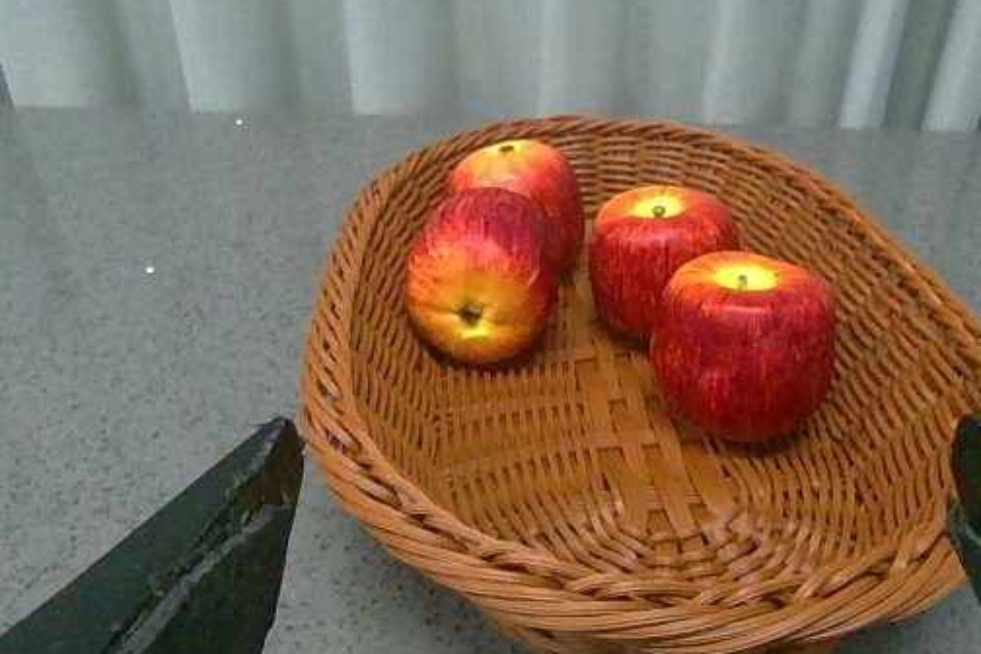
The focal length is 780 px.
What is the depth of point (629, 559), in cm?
25.7
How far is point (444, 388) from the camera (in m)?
0.33
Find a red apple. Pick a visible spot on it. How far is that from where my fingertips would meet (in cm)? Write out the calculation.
Where the fingertips would meet: at (612, 430), depth ≈ 10.2 cm
Red apple: at (481, 263), depth ≈ 31.1 cm
Ahead = object depth - fingertip depth = 31.1 - 10.2 = 20.9 cm
Right of the fingertips ≈ -3.4 cm
Down from the fingertips ≈ -2.3 cm
Total distance = sqrt(ahead^2 + right^2 + down^2) = sqrt(20.9^2 + (-3.4)^2 + (-2.3)^2) = 21.3 cm
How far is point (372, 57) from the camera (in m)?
0.66
